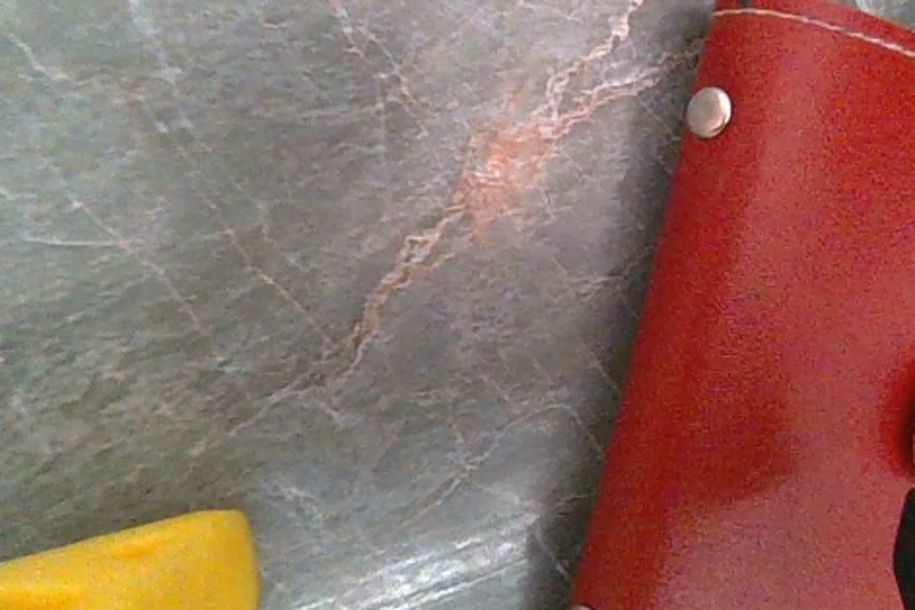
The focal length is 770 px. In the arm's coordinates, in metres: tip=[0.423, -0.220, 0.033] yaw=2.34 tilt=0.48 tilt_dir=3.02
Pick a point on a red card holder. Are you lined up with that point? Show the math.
Red card holder: pixel (836, 338)
Spot straight below the gripper: (527, 466)
Offset right in the picture: about 0.039 m
Offset up in the picture: about 0.018 m
Picture right, in the arm's axes = (cos(yaw), sin(yaw)) = (cos(2.34), sin(2.34)) = (-0.696, 0.718)
Picture up, in the arm's axes = (-sin(yaw), cos(yaw)) = (-0.718, -0.696)
Move = offset right * picture right + offset up * picture up = 0.039 * (-0.696, 0.718) + 0.018 * (-0.718, -0.696) = (-0.040, 0.015) m
New position = tip + move = (0.423, -0.220) + (-0.040, 0.015) = (0.383, -0.205) m
Distance to move = sqrt((-0.040)^2 + 0.015^2) = 0.043 m
Lined up (within 0.02 m)? 0.043 >= 0.02, so no
